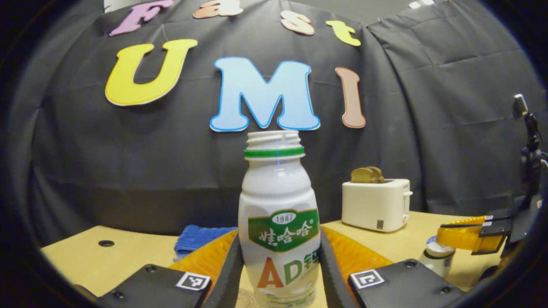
How far does the point at [153, 46] lie from the point of view of this shot (inches)? Tell me briefly. Answer: The depth is 19.2 inches.
Report the depth value at the point at [335, 106]. Give it in inches. Tell me briefly. Answer: 26.8 inches or so.
How much further from the lens than the point at [141, 120] is the point at [411, 86] (inches)? Tell me briefly. Answer: Roughly 9.9 inches.
Find the distance between the point at [163, 126] and the camera. Give it in inches. Tell me briefly. Answer: I'd say 19.3 inches.
